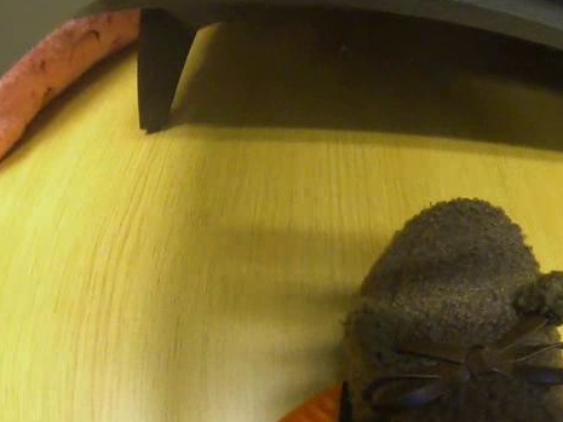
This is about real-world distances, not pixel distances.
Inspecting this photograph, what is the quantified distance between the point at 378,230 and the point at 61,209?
200mm

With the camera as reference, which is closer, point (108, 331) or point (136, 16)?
point (108, 331)

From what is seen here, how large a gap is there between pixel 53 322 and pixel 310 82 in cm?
26.6

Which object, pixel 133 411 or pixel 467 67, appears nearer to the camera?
pixel 133 411

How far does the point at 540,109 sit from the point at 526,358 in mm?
308

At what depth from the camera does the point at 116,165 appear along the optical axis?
0.808 ft

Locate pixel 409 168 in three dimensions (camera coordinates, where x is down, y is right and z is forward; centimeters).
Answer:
(-3.2, 8.3, 24.2)

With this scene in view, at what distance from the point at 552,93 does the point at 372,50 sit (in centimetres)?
19.7

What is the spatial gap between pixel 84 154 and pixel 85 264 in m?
0.101

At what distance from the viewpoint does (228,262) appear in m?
0.201

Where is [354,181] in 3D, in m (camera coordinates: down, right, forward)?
(-0.021, 0.044, 0.235)

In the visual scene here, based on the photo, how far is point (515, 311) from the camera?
111 mm

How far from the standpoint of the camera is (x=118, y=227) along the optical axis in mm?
215

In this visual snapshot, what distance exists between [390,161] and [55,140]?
255 mm

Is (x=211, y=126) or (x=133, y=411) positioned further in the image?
(x=211, y=126)

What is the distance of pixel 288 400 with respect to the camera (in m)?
0.156

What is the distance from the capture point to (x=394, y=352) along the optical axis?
11.5 cm

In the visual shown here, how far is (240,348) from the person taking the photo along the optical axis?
173 millimetres

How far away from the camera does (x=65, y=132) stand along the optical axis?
0.888ft

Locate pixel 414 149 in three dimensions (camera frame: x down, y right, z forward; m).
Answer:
(-0.050, 0.091, 0.254)

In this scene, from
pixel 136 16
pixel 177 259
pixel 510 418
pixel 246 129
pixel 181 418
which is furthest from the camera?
pixel 136 16

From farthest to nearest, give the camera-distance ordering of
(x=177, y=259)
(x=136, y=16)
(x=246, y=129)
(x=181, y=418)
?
1. (x=136, y=16)
2. (x=246, y=129)
3. (x=177, y=259)
4. (x=181, y=418)

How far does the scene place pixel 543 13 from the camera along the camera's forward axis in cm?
15.7
